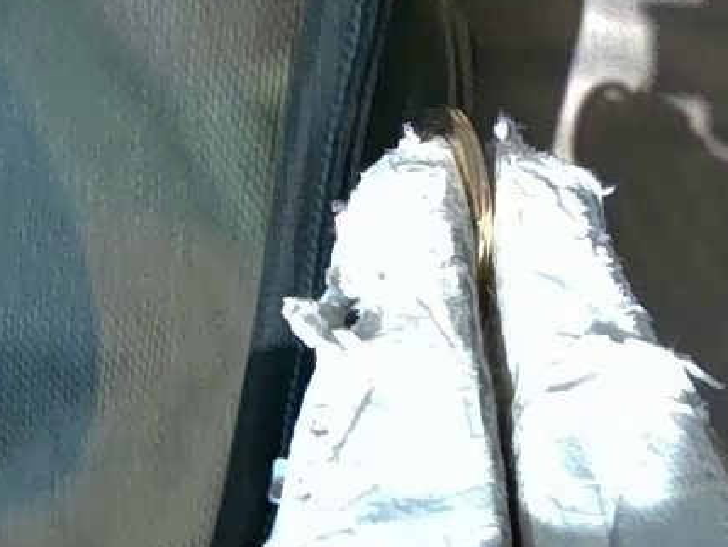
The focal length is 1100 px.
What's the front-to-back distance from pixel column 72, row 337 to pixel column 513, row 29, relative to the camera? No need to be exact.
146 millimeters.
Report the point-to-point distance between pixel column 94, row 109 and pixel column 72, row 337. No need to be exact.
31 millimeters.
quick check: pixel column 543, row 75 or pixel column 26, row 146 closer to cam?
Pixel column 26, row 146.
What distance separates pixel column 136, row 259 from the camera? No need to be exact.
145 millimeters.
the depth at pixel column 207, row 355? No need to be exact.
147 millimeters.
